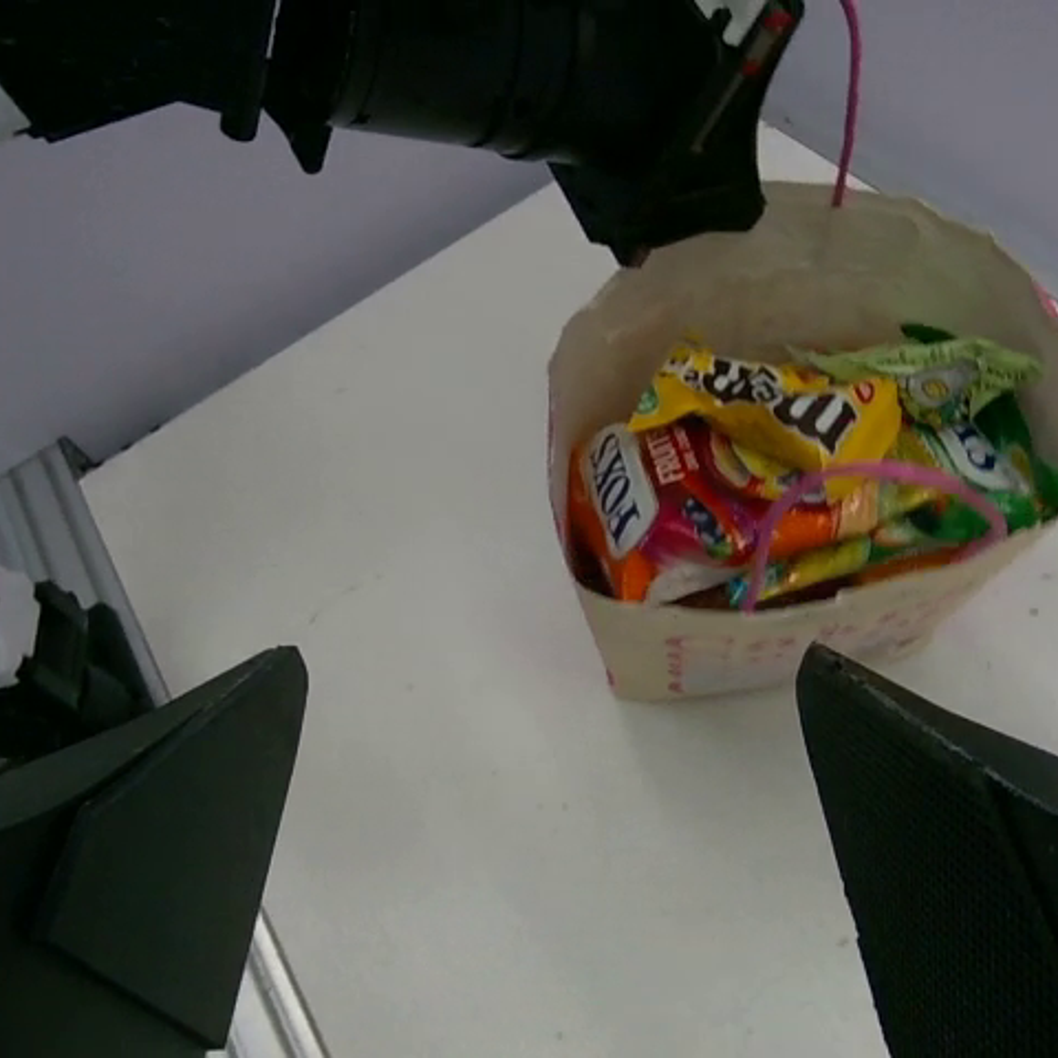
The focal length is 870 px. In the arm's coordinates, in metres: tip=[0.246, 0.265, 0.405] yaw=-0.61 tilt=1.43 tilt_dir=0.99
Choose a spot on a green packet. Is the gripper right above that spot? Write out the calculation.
Green packet: at (948, 375)
Spot straight below the gripper: (692, 940)
Offset right in the picture ≈ 0.138 m
Offset up in the picture ≈ 0.192 m
Picture right, in the arm's axes = (cos(yaw), sin(yaw)) = (cos(-0.61), sin(-0.61)) = (0.820, -0.573)
Picture up, in the arm's axes = (-sin(yaw), cos(yaw)) = (0.573, 0.820)
Move = offset right × picture right + offset up × picture up = 0.138 × (0.820, -0.573) + 0.192 × (0.573, 0.820) = (0.223, 0.078) m
Goal = tip + move = (0.246, 0.265) + (0.223, 0.078) = (0.469, 0.343) m
Distance to move = √(0.223² + 0.078²) = 0.236 m
Lined up (within 0.02 m)? 0.236 ≥ 0.02, so no
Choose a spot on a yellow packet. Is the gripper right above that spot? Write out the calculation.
Yellow packet: at (796, 417)
Spot straight below the gripper: (692, 940)
Offset right in the picture ≈ 0.072 m
Offset up in the picture ≈ 0.173 m
Picture right, in the arm's axes = (cos(yaw), sin(yaw)) = (cos(-0.61), sin(-0.61)) = (0.820, -0.573)
Picture up, in the arm's axes = (-sin(yaw), cos(yaw)) = (0.573, 0.820)
Move = offset right × picture right + offset up × picture up = 0.072 × (0.820, -0.573) + 0.173 × (0.573, 0.820) = (0.158, 0.101) m
Goal = tip + move = (0.246, 0.265) + (0.158, 0.101) = (0.404, 0.366) m
Distance to move = √(0.158² + 0.101²) = 0.188 m
Lined up (within 0.02 m)? 0.188 ≥ 0.02, so no
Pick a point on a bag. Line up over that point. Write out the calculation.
Bag: at (823, 276)
Spot straight below the gripper: (692, 940)
Offset right in the picture ≈ 0.096 m
Offset up in the picture ≈ 0.256 m
Picture right, in the arm's axes = (cos(yaw), sin(yaw)) = (cos(-0.61), sin(-0.61)) = (0.820, -0.573)
Picture up, in the arm's axes = (-sin(yaw), cos(yaw)) = (0.573, 0.820)
Move = offset right × picture right + offset up × picture up = 0.096 × (0.820, -0.573) + 0.256 × (0.573, 0.820) = (0.225, 0.155) m
Goal = tip + move = (0.246, 0.265) + (0.225, 0.155) = (0.471, 0.420) m
Distance to move = √(0.225² + 0.155²) = 0.273 m
Already lined up (within 0.02 m)? 0.273 ≥ 0.02, so no
